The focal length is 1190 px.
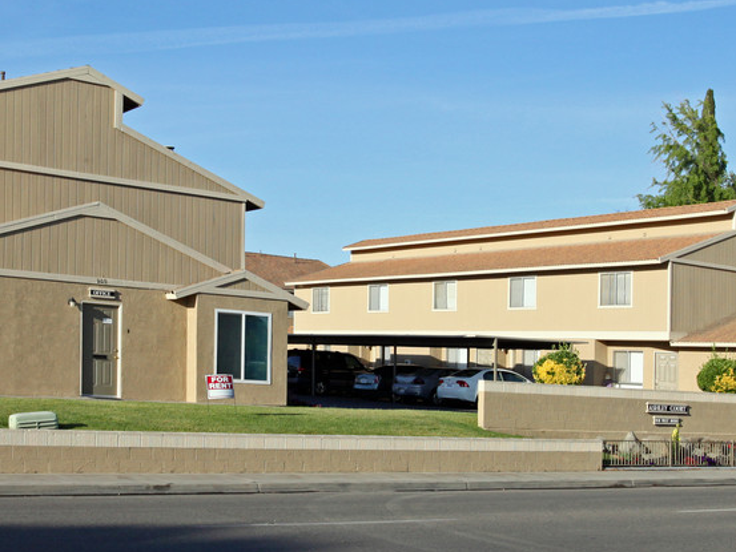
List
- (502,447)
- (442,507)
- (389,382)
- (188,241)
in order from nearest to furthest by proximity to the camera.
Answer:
(442,507) < (502,447) < (188,241) < (389,382)

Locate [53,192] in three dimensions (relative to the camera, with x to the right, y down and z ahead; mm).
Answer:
(-8463, -2257, 31596)

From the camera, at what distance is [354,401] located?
41.8m

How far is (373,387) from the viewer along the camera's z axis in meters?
42.4

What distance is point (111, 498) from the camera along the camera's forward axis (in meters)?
16.6

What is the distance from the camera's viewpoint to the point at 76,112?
32235 mm

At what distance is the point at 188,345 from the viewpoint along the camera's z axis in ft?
96.1

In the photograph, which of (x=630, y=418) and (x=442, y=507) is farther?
(x=630, y=418)

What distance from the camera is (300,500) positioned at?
1745 centimetres

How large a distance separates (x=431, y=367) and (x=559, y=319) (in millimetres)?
5772

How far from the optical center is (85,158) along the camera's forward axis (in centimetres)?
3237

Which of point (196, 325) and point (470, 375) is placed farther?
point (470, 375)

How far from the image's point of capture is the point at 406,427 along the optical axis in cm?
2545

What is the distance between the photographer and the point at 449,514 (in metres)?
16.5

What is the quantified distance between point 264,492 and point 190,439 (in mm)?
1670

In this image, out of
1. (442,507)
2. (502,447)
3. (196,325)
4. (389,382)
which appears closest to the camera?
(442,507)

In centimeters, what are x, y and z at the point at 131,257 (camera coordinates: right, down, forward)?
(-576, -45, 2867)

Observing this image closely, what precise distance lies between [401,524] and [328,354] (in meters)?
30.1

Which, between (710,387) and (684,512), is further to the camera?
(710,387)

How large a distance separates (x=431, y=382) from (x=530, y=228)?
12.4 metres

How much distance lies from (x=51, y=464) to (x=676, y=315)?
29.6 meters

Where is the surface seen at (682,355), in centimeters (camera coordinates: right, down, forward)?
(1116, 284, 4337)

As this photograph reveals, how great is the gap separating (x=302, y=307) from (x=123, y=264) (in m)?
6.21
